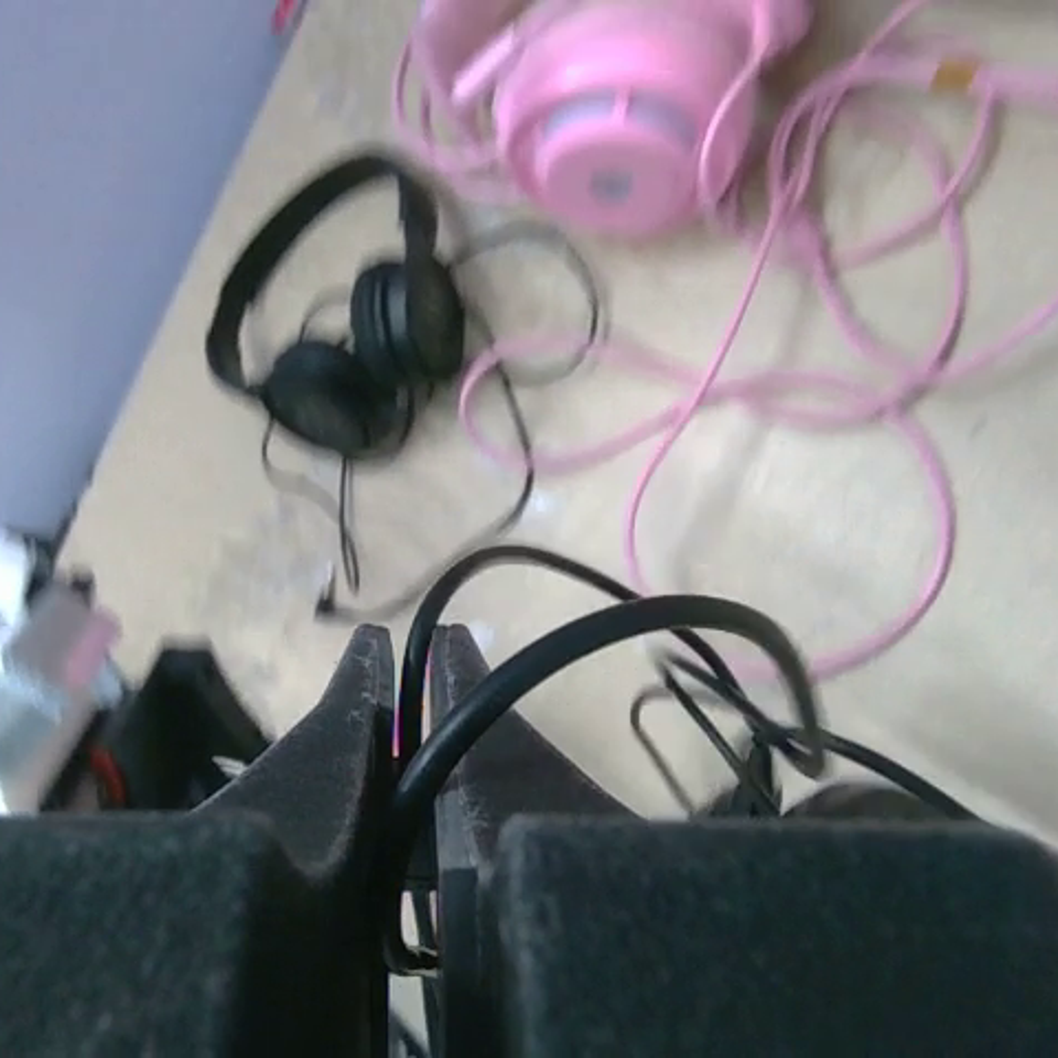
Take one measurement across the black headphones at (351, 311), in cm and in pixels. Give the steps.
Real size ~ 13.4 cm
Endpoints: (269, 411), (436, 208)
Size in the image = sqrt((436 - 269)**2 + (411 - 208)**2) = 263 px
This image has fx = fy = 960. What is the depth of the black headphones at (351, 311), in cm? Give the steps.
Distance from the camera = focal length * real size / size in the image = 960 * 13.4 / 263 = 48.9 cm
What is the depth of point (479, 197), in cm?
50.0
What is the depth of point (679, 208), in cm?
39.4
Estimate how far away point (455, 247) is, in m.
0.507
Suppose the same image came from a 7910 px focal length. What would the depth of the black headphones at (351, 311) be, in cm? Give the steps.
Distance from the camera = focal length * real size / size in the image = 7910 * 13.4 / 263 = 403.0 cm
